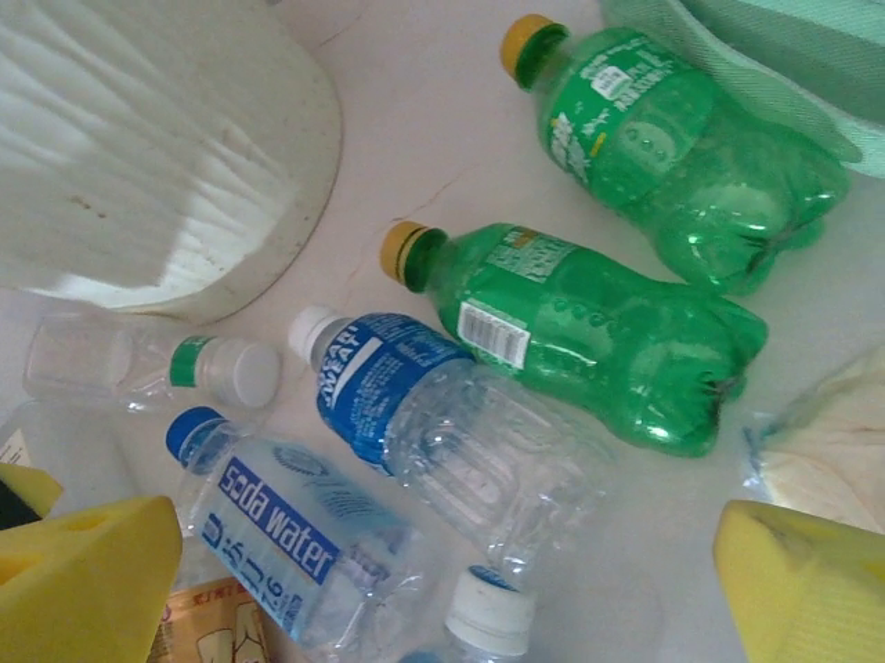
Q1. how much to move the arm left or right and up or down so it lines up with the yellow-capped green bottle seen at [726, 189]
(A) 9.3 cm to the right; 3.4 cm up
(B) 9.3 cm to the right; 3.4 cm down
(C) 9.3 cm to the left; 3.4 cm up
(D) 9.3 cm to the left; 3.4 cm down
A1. A

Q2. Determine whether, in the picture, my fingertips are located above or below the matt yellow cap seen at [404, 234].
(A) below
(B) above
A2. A

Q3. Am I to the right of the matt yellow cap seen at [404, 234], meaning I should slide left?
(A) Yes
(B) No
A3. A

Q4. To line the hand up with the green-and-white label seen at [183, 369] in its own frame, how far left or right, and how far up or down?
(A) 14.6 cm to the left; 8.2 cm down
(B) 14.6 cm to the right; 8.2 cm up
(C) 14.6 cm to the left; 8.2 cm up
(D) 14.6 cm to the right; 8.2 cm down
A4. A

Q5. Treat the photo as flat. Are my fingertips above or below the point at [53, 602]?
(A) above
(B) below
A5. A

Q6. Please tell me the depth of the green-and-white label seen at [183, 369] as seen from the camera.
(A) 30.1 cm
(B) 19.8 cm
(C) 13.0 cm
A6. A

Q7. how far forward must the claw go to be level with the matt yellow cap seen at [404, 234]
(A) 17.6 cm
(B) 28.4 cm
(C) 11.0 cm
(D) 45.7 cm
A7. A

